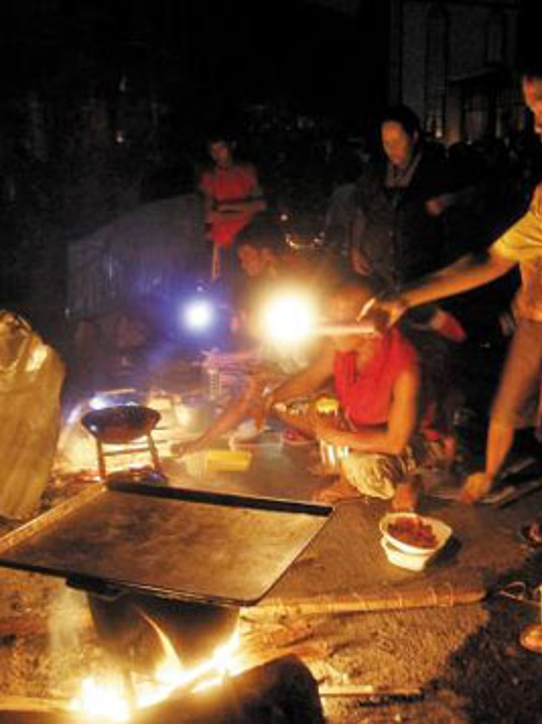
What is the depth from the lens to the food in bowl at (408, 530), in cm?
475.0
